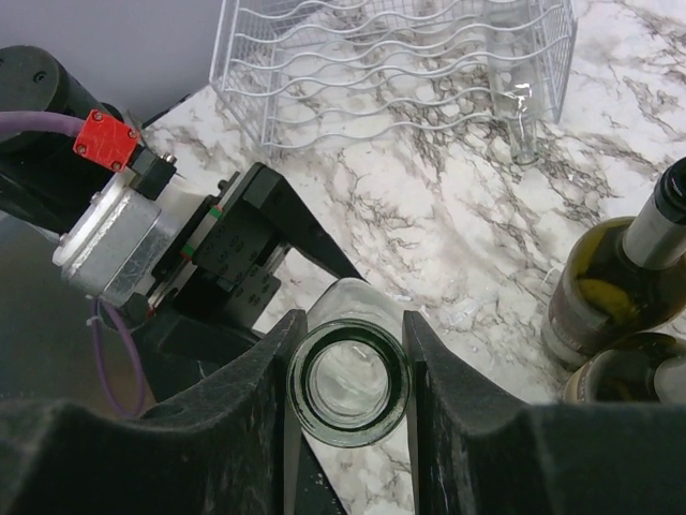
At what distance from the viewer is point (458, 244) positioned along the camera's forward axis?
1.678 ft

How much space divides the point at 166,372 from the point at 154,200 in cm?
41.4

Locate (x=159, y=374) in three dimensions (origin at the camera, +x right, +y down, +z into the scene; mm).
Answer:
(-211, 136, 550)

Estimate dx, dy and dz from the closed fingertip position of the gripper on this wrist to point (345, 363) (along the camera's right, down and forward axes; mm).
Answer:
(-4, 8, -28)

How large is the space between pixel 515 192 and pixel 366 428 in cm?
46.0

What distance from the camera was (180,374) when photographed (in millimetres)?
542

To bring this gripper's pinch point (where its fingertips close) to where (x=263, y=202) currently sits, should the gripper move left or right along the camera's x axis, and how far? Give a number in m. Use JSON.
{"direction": "left", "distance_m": 0.044}

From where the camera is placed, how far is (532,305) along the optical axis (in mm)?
464

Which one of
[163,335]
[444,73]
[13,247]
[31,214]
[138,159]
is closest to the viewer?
[138,159]

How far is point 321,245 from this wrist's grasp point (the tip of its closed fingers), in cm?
12.2

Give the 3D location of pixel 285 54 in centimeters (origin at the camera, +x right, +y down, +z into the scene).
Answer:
(-8.4, -30.2, 69.9)

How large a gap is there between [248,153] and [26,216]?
363 mm

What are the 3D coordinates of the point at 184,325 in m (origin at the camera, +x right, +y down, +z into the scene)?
(-0.075, 0.033, 0.227)

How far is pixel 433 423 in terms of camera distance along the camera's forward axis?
80 mm

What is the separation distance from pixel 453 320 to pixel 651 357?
0.248m

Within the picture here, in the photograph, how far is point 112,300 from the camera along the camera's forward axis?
185 millimetres

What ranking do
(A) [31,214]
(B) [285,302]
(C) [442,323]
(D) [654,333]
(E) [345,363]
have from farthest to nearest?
(B) [285,302] → (C) [442,323] → (A) [31,214] → (D) [654,333] → (E) [345,363]

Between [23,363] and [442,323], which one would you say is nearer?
[442,323]

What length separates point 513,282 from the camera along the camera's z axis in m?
0.478

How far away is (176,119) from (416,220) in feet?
1.340

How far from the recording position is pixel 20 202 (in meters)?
0.287

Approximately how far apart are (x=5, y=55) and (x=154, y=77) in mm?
529

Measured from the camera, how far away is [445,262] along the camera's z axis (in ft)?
1.666

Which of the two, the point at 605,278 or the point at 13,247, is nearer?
the point at 605,278

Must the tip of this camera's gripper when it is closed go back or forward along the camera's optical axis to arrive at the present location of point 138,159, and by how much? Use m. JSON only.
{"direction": "forward", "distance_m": 0.034}

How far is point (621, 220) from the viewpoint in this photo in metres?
0.271

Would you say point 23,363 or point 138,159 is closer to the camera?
point 138,159
